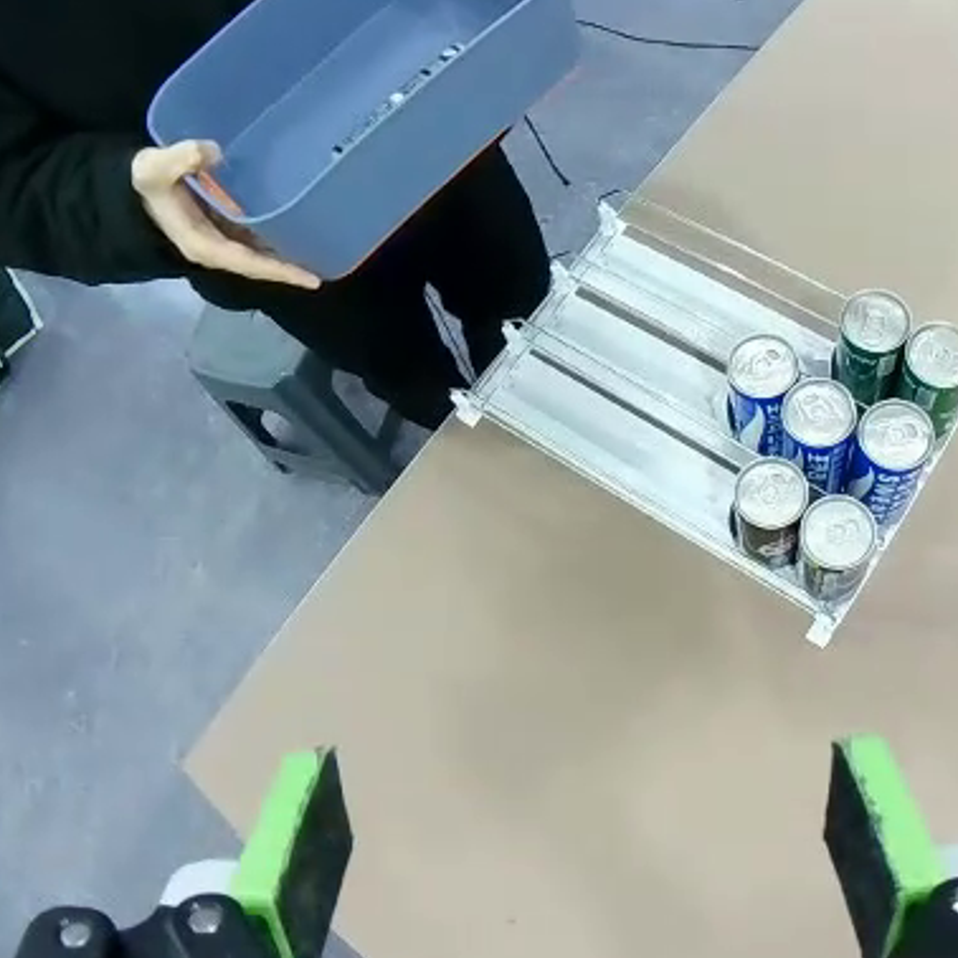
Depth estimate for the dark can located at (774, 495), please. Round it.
61 centimeters
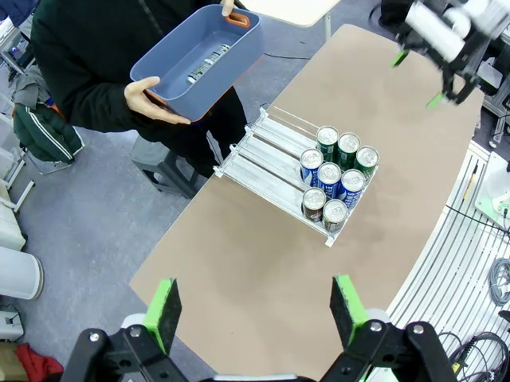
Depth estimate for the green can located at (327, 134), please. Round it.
64 centimeters
